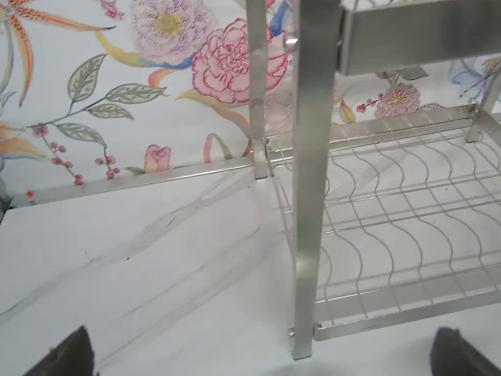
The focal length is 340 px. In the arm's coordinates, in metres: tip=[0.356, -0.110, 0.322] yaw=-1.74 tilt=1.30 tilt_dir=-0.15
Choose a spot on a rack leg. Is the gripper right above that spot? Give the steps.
Rack leg: pixel (253, 14)
Going straight down, the gripper lands: below the image
Gap right in the image ~ -0.008 m
Gap up in the image ~ 0.305 m
Image right, in the arm's axes = (cos(yaw), sin(yaw)) = (cos(-1.74), sin(-1.74)) = (-0.168, -0.986)
Image up, in the arm's axes = (-sin(yaw), cos(yaw)) = (0.986, -0.168)
Move = gap right * image right + gap up * image up = -0.008 * (-0.168, -0.986) + 0.305 * (0.986, -0.168) = (0.302, -0.043) m
Target = tip + move = (0.356, -0.110) + (0.302, -0.043) = (0.658, -0.153) m
Length of the move = sqrt(0.302**2 + (-0.043)**2) = 0.305 m
Lined up (within 0.02 m)? 0.305 >= 0.02, so no
